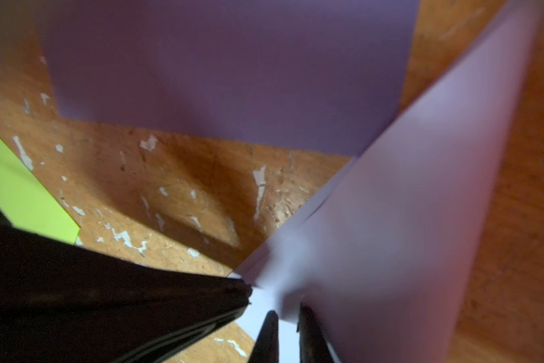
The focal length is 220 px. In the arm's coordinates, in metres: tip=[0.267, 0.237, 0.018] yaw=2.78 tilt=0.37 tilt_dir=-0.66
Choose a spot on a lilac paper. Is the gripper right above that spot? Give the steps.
Lilac paper: at (276, 72)
Going straight down, the gripper lands at: (291, 318)
Offset right in the image ≈ -0.007 m
Offset up in the image ≈ 0.090 m
Image right, in the arm's axes = (cos(yaw), sin(yaw)) = (cos(2.78), sin(2.78)) = (-0.935, 0.354)
Image up, in the arm's axes = (-sin(yaw), cos(yaw)) = (-0.354, -0.935)
Move = offset right * image right + offset up * image up = -0.007 * (-0.935, 0.354) + 0.090 * (-0.354, -0.935) = (-0.025, -0.087) m
Target = tip + move = (0.267, 0.237) + (-0.025, -0.087) = (0.242, 0.150) m
Length of the move = sqrt((-0.025)^2 + (-0.087)^2) = 0.091 m
Lined up (within 0.02 m)? 0.091 >= 0.02, so no
